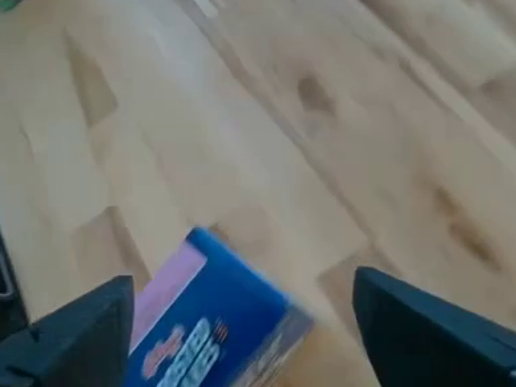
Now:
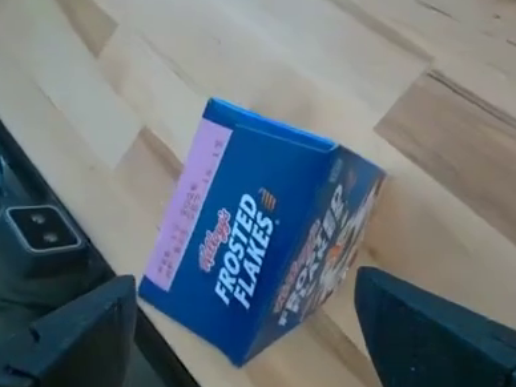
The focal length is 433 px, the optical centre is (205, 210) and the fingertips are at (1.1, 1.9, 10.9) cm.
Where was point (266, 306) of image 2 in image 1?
out of view
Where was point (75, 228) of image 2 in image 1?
[9, 276]
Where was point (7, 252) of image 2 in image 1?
out of view
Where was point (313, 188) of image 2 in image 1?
[262, 333]
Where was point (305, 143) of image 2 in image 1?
[268, 295]
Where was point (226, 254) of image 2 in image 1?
[169, 368]
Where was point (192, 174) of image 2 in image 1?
[158, 285]
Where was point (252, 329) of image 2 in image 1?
out of view
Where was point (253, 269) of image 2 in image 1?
out of view
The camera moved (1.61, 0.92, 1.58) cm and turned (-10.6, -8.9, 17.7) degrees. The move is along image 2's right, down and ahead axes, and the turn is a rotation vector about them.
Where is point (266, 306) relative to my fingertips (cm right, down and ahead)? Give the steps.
In image 1: out of view, so can't triangulate
Depth by eye ≈ 12.2 cm
Right of the camera = (x - centre x) × depth / focal length = (266 - 205) × 12.2 / 433 = 1.7 cm
Down from the camera = (y - centre y) × depth / focal length = (306 - 210) × 12.2 / 433 = 2.7 cm
From the fingertips = (right, down, depth) - fingertips = (1.7, 2.7, 12.2) - (1.1, 1.9, 10.9) = (0.6, 0.8, 1.3) cm
Between the fingers? maybe
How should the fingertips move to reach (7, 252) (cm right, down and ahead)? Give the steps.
In image 1: out of view, so can't triangulate
Depth by eye ≈ 28.5 cm
Right of the camera = (x - centre x) × depth / focal length = (7 - 205) × 28.5 / 433 = -13.0 cm
Down from the camera = (y - centre y) × depth / focal length = (252 - 210) × 28.5 / 433 = 2.8 cm
From the fingertips = (right, down, depth) - fingertips = (-13.0, 2.8, 28.5) - (1.1, 1.9, 10.9) = (-14.1, 0.9, 17.6) cm
Between the fingers? no
